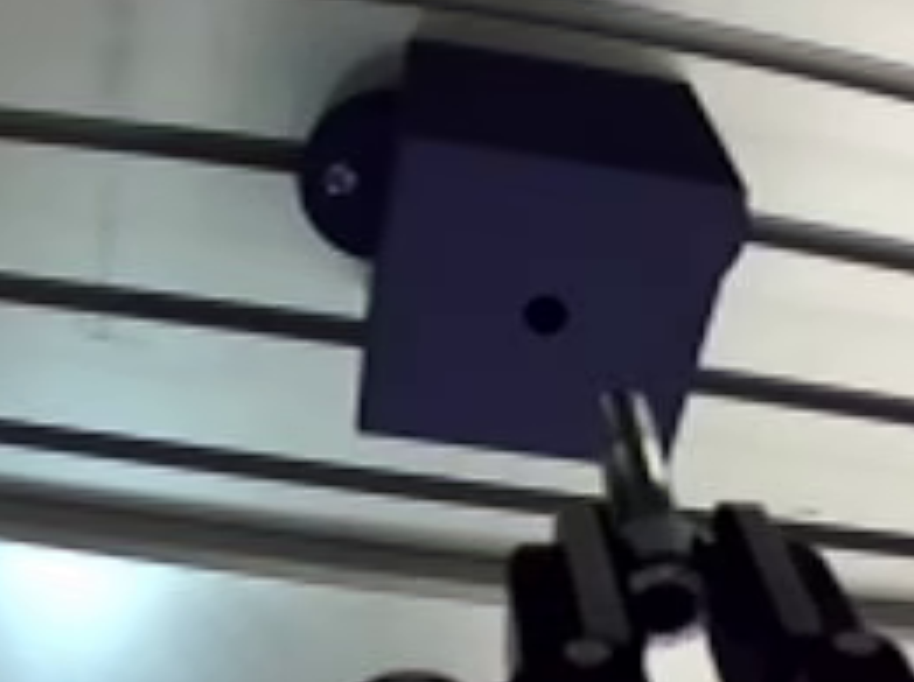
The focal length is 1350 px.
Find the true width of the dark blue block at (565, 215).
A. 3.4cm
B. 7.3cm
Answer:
B
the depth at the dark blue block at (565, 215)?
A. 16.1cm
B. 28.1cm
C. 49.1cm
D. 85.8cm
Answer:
B
